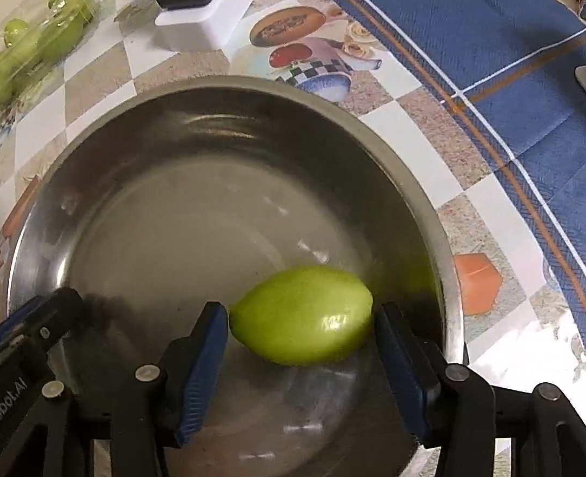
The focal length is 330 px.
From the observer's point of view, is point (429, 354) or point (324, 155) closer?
point (429, 354)

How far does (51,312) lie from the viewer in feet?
0.416

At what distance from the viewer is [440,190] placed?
0.143 meters

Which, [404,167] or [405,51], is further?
[405,51]

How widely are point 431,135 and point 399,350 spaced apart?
0.370ft

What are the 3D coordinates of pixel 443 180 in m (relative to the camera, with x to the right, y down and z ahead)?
(0.071, -0.027, 0.144)

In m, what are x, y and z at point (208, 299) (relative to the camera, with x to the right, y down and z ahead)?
(-0.039, 0.029, 0.151)

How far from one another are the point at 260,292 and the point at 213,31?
0.548 feet

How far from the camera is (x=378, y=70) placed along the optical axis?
16.5 cm

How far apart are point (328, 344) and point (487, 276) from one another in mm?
84

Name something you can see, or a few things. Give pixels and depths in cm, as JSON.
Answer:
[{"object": "blue cloth", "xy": [479, 14], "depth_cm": 16.6}, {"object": "green fruit", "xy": [304, 315], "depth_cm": 9.9}]

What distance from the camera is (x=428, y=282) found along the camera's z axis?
0.110 m

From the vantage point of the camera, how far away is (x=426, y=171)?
147 mm

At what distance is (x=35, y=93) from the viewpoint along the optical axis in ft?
0.723

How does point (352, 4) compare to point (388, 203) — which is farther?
point (352, 4)

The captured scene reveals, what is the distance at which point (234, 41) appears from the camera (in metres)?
0.190

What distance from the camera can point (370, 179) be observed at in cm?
12.7

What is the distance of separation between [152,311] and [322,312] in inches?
3.84
